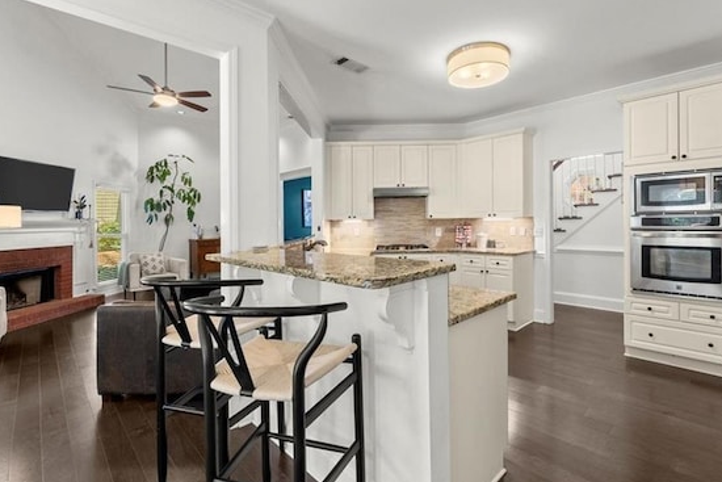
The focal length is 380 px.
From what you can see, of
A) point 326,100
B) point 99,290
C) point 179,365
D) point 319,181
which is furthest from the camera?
point 99,290

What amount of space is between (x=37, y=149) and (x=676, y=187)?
24.9 feet

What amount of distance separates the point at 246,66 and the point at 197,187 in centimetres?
610

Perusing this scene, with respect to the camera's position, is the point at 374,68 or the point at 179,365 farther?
the point at 374,68

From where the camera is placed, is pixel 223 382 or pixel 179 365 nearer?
pixel 223 382

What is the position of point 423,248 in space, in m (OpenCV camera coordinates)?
(0.91, 0.11, 5.38)

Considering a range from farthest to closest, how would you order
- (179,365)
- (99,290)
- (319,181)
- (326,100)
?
(99,290)
(319,181)
(326,100)
(179,365)

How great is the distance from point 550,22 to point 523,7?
383 mm

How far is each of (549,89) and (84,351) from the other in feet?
19.2

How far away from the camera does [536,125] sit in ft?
16.2

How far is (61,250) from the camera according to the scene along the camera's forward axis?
5.88 meters

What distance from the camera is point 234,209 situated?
2.63 meters

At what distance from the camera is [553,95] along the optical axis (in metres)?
4.43

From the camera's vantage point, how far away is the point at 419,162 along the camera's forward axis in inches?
217

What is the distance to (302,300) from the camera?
1950 mm

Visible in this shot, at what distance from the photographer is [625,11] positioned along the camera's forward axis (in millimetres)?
2593

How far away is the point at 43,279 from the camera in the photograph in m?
5.83

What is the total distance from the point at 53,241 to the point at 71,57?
2828 mm

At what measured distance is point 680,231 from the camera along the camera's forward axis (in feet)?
10.2

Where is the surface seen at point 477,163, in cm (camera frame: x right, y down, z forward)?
(166, -110, 519)

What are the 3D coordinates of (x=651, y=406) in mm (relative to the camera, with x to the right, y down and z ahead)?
(2053, 1164, 2570)

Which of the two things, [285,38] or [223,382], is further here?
[285,38]

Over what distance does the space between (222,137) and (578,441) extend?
117 inches
